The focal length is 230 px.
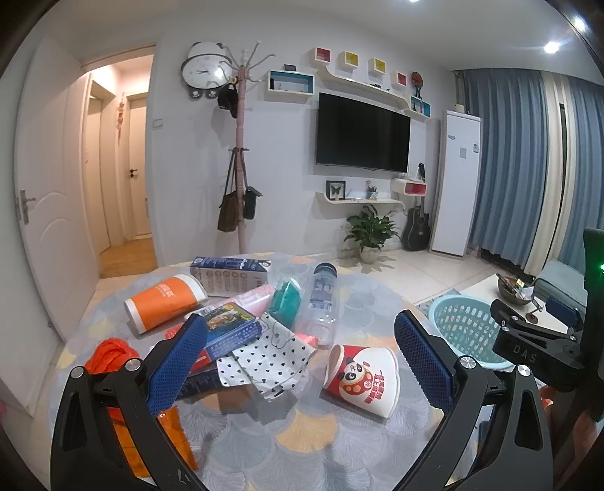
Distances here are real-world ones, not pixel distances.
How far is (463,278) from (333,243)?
1.389 meters

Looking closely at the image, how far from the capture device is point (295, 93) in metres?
1.491

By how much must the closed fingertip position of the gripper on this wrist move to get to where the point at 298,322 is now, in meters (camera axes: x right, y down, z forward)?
(-0.004, 0.051, 0.137)

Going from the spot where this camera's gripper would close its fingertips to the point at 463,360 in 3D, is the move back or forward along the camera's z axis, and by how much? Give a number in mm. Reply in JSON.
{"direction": "back", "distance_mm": 69}

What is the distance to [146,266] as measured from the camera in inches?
75.51

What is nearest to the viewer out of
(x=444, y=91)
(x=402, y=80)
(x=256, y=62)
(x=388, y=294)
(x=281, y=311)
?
(x=281, y=311)

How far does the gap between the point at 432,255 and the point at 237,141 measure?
7.625 ft

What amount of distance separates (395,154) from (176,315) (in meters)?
2.326

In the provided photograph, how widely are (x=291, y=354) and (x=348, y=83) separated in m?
2.127

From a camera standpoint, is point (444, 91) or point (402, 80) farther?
point (444, 91)

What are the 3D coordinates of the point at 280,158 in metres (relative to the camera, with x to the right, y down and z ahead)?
(-0.172, -0.720, 1.718)

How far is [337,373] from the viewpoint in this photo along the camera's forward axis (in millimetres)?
195

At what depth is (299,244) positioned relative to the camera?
2.058 metres

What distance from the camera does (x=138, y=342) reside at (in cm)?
24.2

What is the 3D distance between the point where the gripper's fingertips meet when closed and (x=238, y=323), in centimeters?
10.8

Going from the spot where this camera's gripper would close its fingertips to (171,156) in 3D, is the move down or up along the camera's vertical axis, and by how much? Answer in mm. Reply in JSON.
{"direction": "up", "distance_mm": 718}

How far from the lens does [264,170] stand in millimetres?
1706

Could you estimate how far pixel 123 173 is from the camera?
2.290 metres

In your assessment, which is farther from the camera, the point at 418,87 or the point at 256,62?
the point at 418,87

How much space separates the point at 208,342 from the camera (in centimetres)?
18.5

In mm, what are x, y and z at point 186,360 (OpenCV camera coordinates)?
(-48, 46, 80)

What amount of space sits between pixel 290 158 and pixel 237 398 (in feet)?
5.856

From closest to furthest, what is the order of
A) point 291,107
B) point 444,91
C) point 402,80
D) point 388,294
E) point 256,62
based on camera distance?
point 388,294
point 256,62
point 291,107
point 402,80
point 444,91

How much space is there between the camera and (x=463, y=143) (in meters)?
1.910

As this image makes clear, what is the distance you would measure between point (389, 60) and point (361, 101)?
29.52 inches

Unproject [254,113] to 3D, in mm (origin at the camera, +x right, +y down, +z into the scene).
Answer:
(-365, -1030, 1513)

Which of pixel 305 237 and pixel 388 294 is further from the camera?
pixel 305 237
